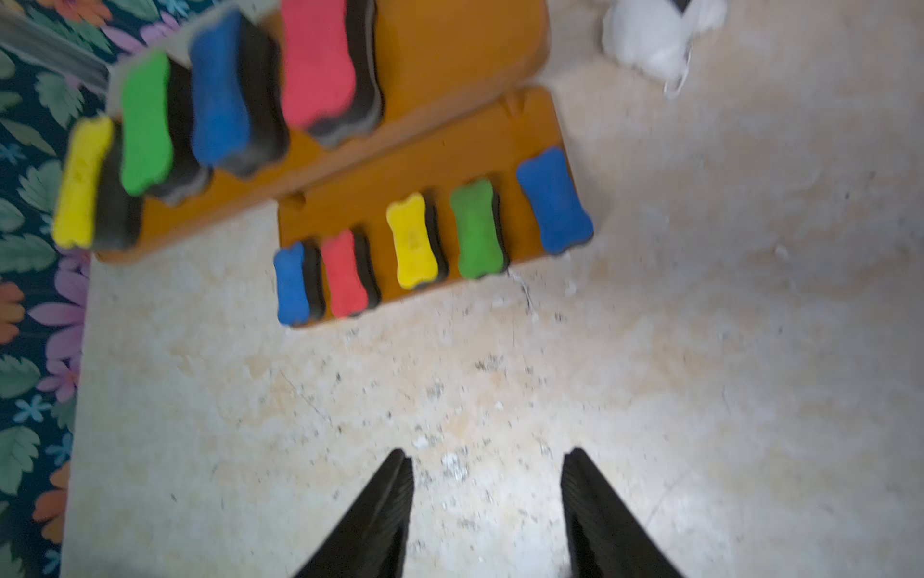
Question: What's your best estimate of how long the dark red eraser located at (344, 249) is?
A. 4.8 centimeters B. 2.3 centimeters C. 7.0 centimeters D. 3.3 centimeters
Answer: C

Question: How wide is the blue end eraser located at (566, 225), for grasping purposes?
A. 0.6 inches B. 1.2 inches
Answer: B

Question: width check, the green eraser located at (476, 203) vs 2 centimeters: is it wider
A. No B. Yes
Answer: B

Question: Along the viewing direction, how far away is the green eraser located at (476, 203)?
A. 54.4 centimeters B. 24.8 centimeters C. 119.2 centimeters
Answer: B

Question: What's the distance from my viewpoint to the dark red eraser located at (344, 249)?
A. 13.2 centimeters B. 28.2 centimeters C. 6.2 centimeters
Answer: B

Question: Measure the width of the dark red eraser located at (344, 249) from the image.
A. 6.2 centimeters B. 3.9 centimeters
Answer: B

